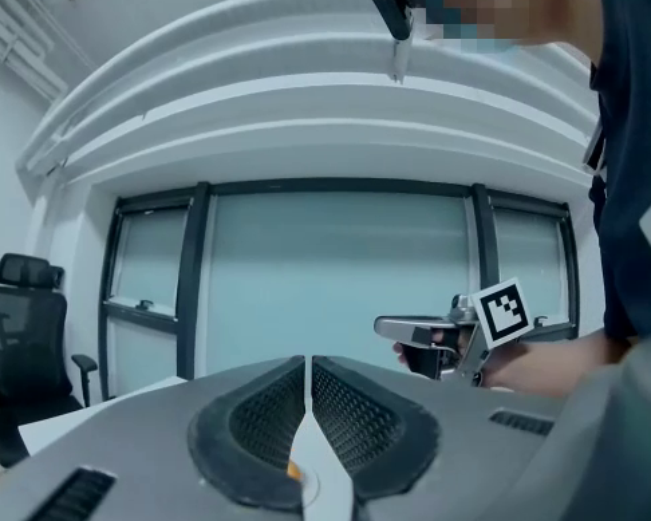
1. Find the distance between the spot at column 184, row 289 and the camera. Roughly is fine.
102 centimeters.
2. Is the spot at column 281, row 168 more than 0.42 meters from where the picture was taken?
Yes
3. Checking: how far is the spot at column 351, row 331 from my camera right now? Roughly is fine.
I'd estimate 104 centimeters.
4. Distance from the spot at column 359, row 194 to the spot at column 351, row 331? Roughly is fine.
About 77 centimeters.
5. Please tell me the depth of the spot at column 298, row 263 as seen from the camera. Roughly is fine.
I'd estimate 110 centimeters.
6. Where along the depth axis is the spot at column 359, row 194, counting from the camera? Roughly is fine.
The camera is 115 centimeters from the spot at column 359, row 194.
